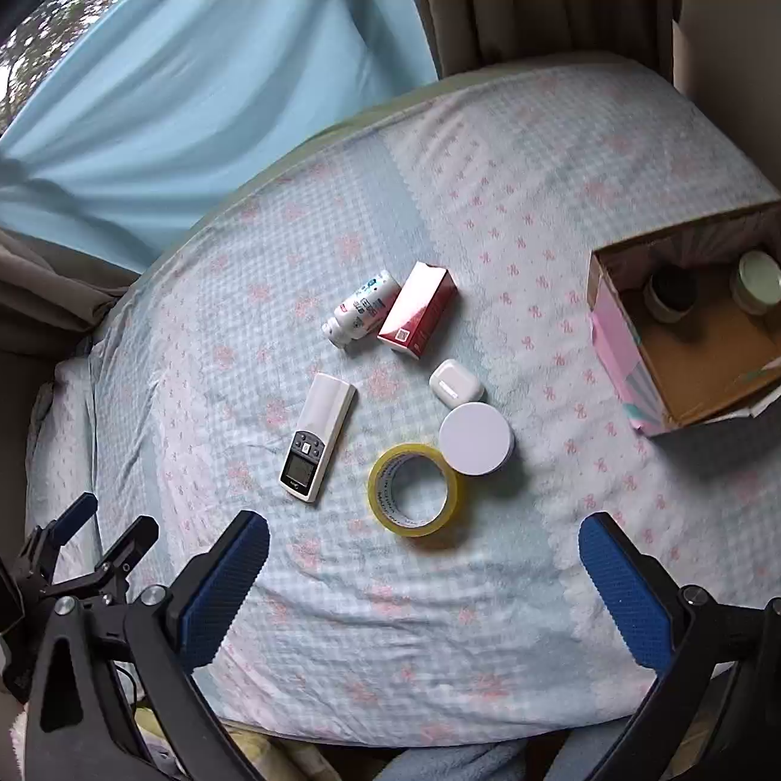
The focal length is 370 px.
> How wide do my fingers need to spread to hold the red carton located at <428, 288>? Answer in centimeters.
Around 5.3 cm, I'd say.
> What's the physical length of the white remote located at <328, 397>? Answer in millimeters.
Approximately 156 mm.
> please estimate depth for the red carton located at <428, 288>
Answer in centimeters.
That's 40.1 cm.
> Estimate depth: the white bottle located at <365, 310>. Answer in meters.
I'd estimate 0.420 m.
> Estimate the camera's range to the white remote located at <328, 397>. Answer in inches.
It's 17.3 in away.
